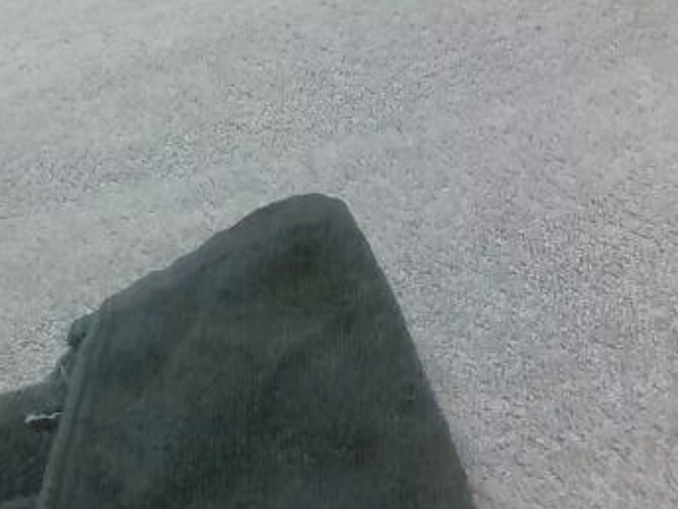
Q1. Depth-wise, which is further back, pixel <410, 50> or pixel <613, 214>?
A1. pixel <410, 50>

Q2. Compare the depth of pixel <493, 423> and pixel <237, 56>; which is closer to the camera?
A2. pixel <493, 423>

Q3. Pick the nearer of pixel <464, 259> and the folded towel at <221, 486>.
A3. folded towel at <221, 486>

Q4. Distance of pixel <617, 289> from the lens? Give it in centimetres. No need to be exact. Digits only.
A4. 33

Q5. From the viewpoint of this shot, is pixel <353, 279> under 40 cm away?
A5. Yes

